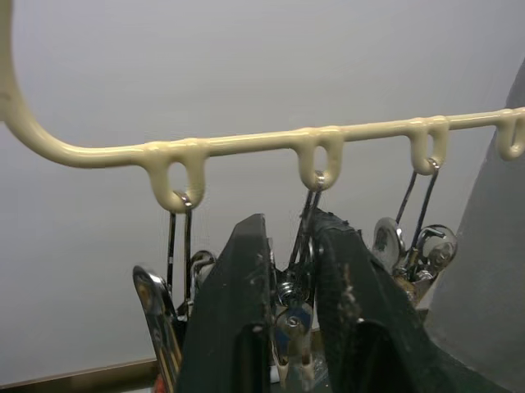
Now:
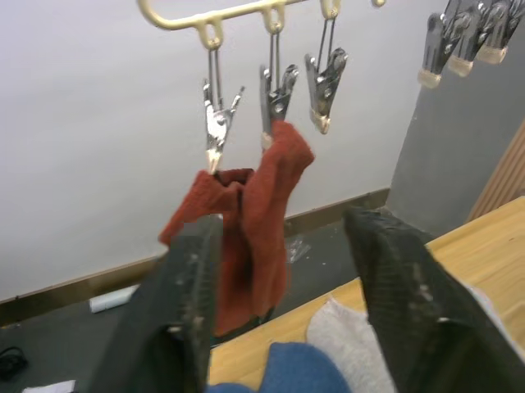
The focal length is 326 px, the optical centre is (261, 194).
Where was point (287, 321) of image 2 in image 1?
out of view
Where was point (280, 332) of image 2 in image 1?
out of view
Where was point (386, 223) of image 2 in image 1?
on the gripper
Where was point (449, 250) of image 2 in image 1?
out of view
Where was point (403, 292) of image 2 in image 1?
on the gripper
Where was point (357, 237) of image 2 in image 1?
on the gripper
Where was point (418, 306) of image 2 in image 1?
on the gripper
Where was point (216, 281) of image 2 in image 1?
on the gripper
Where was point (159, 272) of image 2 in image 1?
on the gripper
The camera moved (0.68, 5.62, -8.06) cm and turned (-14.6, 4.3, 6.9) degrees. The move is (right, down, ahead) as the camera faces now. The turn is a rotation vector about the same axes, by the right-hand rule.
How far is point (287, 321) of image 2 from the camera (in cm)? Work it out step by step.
Match in image 1: out of view, so can't triangulate
Depth by eye: about 30.8 cm
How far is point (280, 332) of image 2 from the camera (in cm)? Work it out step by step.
Match in image 1: out of view, so can't triangulate
Depth by eye: about 29.8 cm
